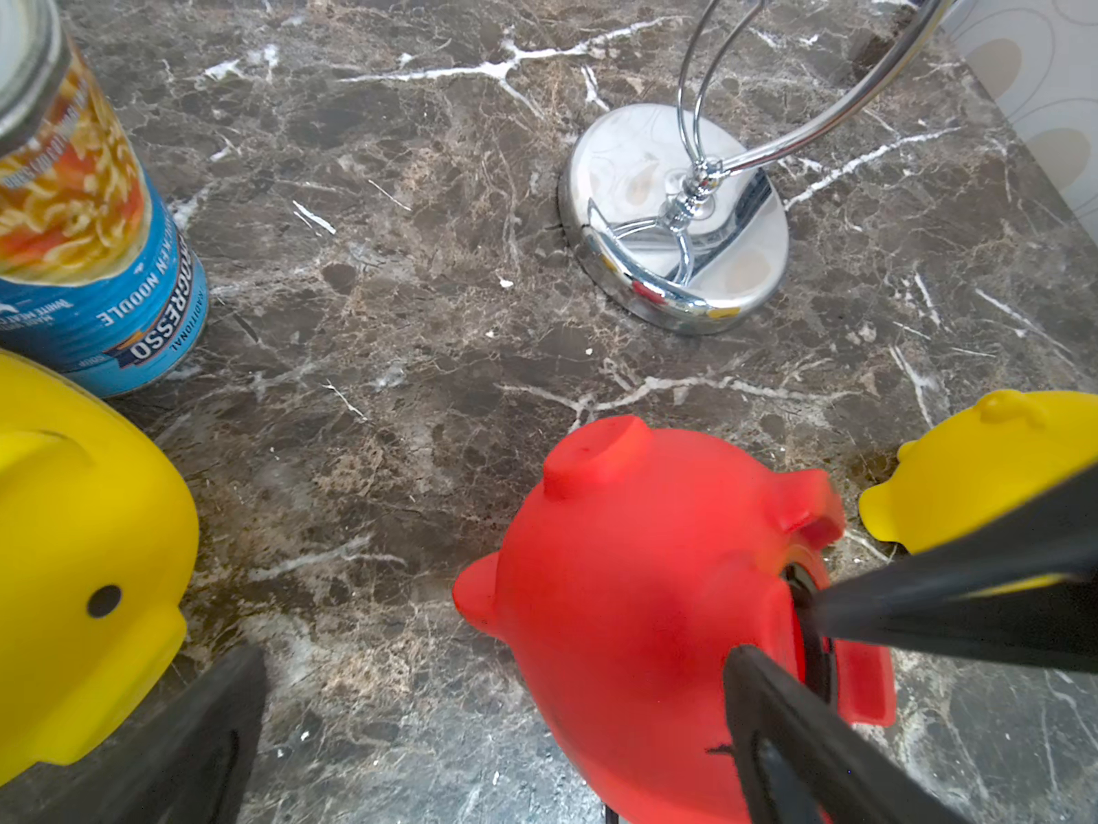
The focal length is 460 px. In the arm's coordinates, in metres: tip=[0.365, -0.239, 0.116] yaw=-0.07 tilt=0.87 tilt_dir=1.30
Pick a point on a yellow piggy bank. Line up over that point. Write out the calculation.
Yellow piggy bank: at (18, 527)
Where the gripper would land: (435, 641)
Gap right in the image: about -0.098 m
Gap up in the image: about 0.026 m
Image right, in the arm's axes = (cos(yaw), sin(yaw)) = (cos(-0.07), sin(-0.07)) = (0.998, -0.070)
Image up, in the arm's axes = (-sin(yaw), cos(yaw)) = (0.070, 0.998)
Move = gap right * image right + gap up * image up = -0.098 * (0.998, -0.070) + 0.026 * (0.070, 0.998) = (-0.096, 0.033) m
Goal = tip + move = (0.365, -0.239) + (-0.096, 0.033) = (0.269, -0.206) m
Length of the move = sqrt((-0.096)^2 + 0.033^2) = 0.102 m
Lined up to begin with (within 0.02 m)? 0.102 >= 0.02, so no
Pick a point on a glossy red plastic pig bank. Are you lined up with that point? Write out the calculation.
Glossy red plastic pig bank: at (664, 541)
Where the gripper would land: (435, 641)
Gap right in the image: about 0.045 m
Gap up in the image: about 0.025 m
Image right, in the arm's axes = (cos(yaw), sin(yaw)) = (cos(-0.07), sin(-0.07)) = (0.998, -0.070)
Image up, in the arm's axes = (-sin(yaw), cos(yaw)) = (0.070, 0.998)
Move = gap right * image right + gap up * image up = 0.045 * (0.998, -0.070) + 0.025 * (0.070, 0.998) = (0.047, 0.022) m
Goal = tip + move = (0.365, -0.239) + (0.047, 0.022) = (0.412, -0.217) m
Length of the move = sqrt(0.047^2 + 0.022^2) = 0.052 m
Lined up (within 0.02 m)? 0.052 >= 0.02, so no
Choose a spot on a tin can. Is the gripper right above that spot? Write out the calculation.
Tin can: at (9, 232)
Where the gripper would land: (435, 641)
Gap right in the image: about -0.122 m
Gap up in the image: about 0.095 m
Image right, in the arm's axes = (cos(yaw), sin(yaw)) = (cos(-0.07), sin(-0.07)) = (0.998, -0.070)
Image up, in the arm's axes = (-sin(yaw), cos(yaw)) = (0.070, 0.998)
Move = gap right * image right + gap up * image up = -0.122 * (0.998, -0.070) + 0.095 * (0.070, 0.998) = (-0.115, 0.103) m
Goal = tip + move = (0.365, -0.239) + (-0.115, 0.103) = (0.250, -0.136) m
Length of the move = sqrt((-0.115)^2 + 0.103^2) = 0.154 m
Lined up (within 0.02 m)? 0.154 >= 0.02, so no
